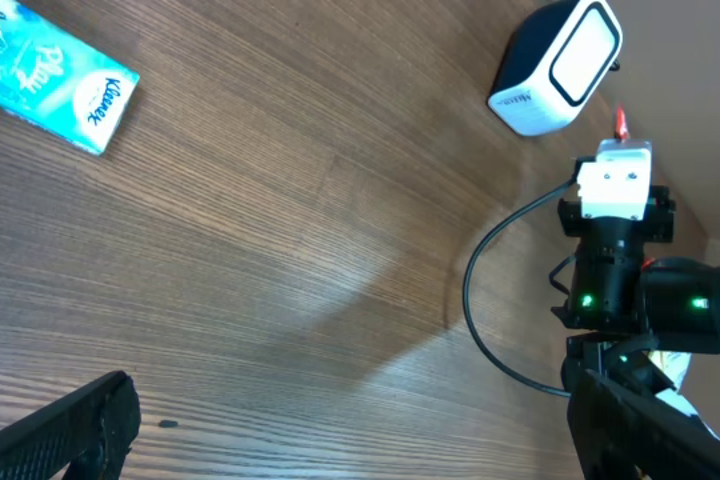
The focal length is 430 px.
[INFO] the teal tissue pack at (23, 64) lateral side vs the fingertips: left
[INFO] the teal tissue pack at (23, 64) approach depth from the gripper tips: 0.166m
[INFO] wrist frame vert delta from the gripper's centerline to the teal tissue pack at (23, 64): 0.057m up
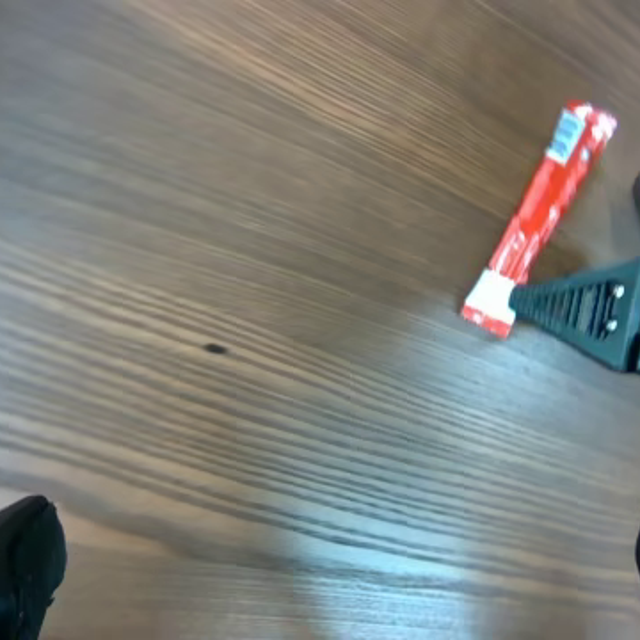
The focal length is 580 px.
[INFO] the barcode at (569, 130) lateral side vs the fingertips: right
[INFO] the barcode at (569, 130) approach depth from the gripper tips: 0.315m
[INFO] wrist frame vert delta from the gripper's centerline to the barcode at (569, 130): 0.020m up
